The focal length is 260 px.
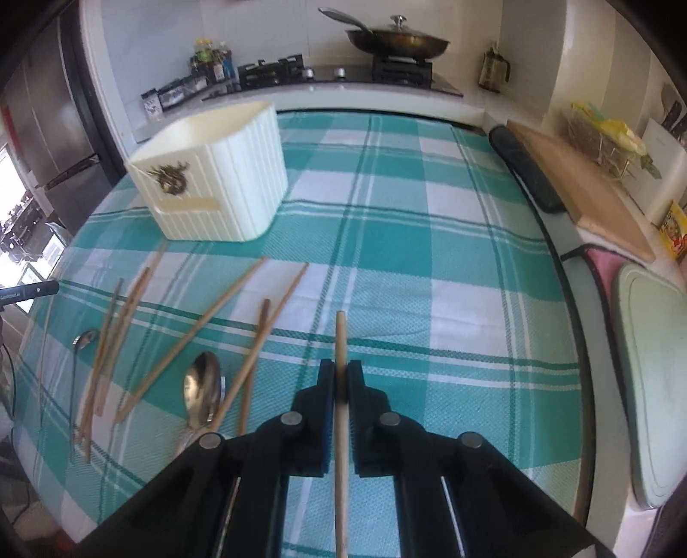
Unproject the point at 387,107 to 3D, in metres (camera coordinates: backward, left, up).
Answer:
(-0.486, -0.111, 0.435)

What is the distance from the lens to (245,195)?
23.4 cm

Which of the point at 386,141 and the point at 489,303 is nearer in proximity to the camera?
the point at 489,303

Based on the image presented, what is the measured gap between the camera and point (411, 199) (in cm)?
31.4

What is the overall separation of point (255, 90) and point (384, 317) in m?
0.72

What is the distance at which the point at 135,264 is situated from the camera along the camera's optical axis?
0.907 feet

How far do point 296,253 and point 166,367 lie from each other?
175 mm

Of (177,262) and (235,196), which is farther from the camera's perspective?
(177,262)

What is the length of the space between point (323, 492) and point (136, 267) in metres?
0.34

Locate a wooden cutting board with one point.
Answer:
[579,189]

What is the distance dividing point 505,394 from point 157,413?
0.994ft

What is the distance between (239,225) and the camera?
260mm

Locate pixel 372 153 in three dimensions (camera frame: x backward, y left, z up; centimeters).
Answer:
(-38.7, -5.6, 23.8)

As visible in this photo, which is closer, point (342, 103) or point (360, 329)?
point (360, 329)

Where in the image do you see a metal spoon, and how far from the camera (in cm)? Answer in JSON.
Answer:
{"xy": [201, 391], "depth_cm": 17.6}

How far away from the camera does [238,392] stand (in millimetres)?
193

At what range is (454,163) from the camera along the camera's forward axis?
37.2 centimetres

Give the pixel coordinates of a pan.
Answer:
(399, 43)

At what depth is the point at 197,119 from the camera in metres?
0.25

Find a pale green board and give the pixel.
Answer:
(652, 378)

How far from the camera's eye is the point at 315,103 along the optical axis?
1.640 ft
